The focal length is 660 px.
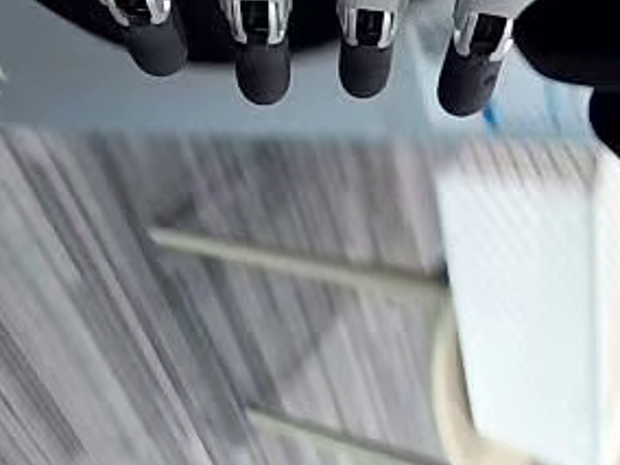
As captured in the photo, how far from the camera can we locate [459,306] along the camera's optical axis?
715mm

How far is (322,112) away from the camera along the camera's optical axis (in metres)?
0.41

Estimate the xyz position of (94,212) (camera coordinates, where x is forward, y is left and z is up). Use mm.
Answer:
(855, 260, 26)

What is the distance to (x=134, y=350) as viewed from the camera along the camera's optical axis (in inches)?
36.08

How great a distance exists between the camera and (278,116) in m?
0.44

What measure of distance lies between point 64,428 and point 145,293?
0.18m

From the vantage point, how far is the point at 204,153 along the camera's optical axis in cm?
96.5

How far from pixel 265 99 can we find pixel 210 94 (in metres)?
0.28

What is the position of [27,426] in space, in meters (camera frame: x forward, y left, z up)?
(0.822, 0.315, -0.217)

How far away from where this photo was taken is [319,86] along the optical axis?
0.40 metres

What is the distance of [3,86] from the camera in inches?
23.40

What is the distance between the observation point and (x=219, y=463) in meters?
1.04

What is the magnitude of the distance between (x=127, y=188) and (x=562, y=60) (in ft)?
2.72

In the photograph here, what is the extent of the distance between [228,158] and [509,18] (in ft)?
2.92

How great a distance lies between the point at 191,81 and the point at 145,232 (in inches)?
19.03

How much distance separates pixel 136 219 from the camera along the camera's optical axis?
35.36 inches

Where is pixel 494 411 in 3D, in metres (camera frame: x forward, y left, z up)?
(0.831, -0.234, -0.227)
